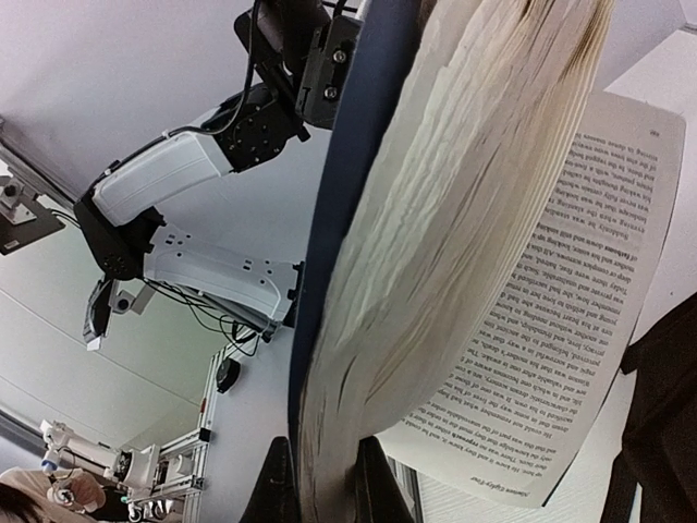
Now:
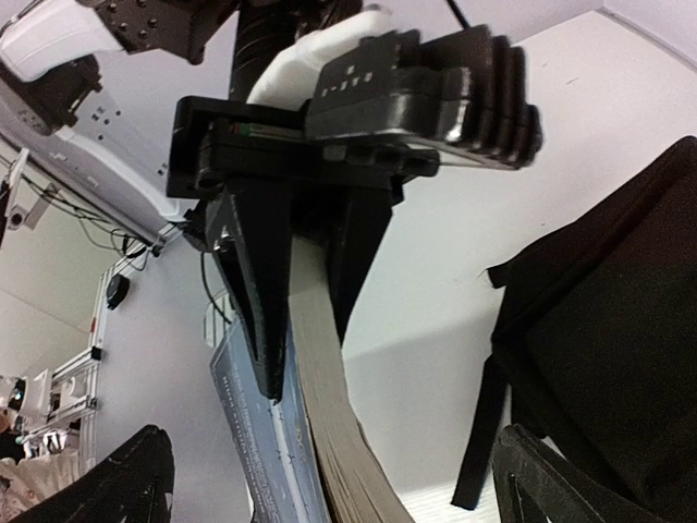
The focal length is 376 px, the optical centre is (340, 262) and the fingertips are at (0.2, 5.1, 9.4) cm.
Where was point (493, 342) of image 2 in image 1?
[625, 441]
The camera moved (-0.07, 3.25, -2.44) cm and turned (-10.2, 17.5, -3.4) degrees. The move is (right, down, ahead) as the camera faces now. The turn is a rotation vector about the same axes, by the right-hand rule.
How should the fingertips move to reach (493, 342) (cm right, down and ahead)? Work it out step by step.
Same point in image 1: (625, 441)
Lens distortion: too large to triangulate
Depth: about 30.5 cm
Right of the camera: about 13.4 cm
Down from the camera: about 7.0 cm
From the fingertips = (right, down, depth) - fingertips = (13.4, 7.0, 30.5) - (0.2, 5.1, 9.4) = (13.2, 1.9, 21.1) cm
If I closed now, would that point be between the fingertips? no
